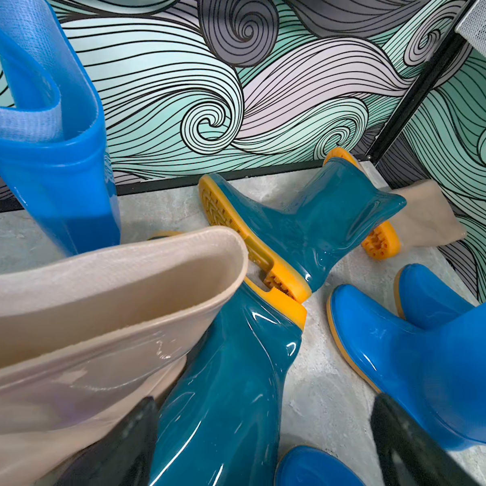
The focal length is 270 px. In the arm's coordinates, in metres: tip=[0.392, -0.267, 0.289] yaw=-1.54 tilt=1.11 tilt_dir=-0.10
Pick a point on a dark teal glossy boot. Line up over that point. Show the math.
Dark teal glossy boot: pixel (220, 412)
Going straight down, the gripper lands at: (208, 436)
Offset right in the image: about 0.011 m
Offset up in the image: about 0.020 m
Image right, in the arm's axes = (cos(yaw), sin(yaw)) = (cos(-1.54), sin(-1.54)) = (0.031, -1.000)
Image up, in the arm's axes = (-sin(yaw), cos(yaw)) = (1.000, 0.031)
Move = offset right * image right + offset up * image up = 0.011 * (0.031, -1.000) + 0.020 * (1.000, 0.031) = (0.020, -0.010) m
New position = tip + move = (0.392, -0.267) + (0.020, -0.010) = (0.412, -0.277) m
Distance to move = sqrt(0.020^2 + (-0.010)^2) = 0.022 m
Already lined up (within 0.02 m)? 0.022 >= 0.02, so no
